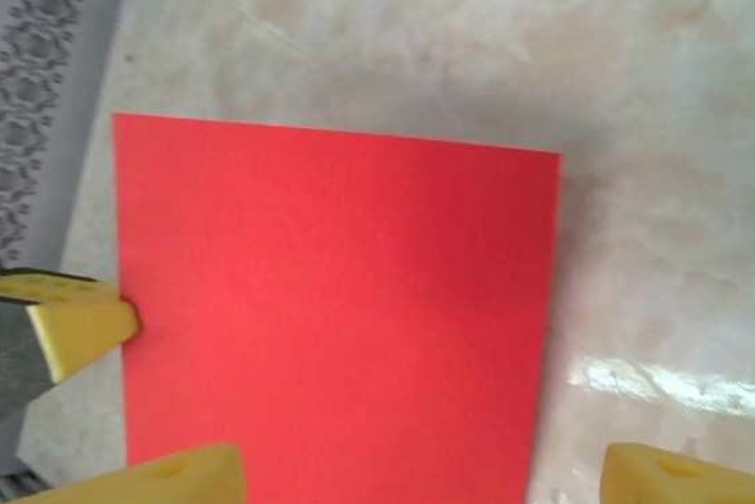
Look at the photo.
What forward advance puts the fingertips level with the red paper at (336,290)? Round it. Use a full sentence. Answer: Measured along the approach axis, the fingertips are short of the red paper at (336,290) by 12 cm.
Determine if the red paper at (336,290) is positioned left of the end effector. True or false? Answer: true
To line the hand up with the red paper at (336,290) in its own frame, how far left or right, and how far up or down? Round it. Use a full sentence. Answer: The in-plane displacement from the gripper axis to the red paper at (336,290) amounts to 3 cm to the left and 3 cm down.
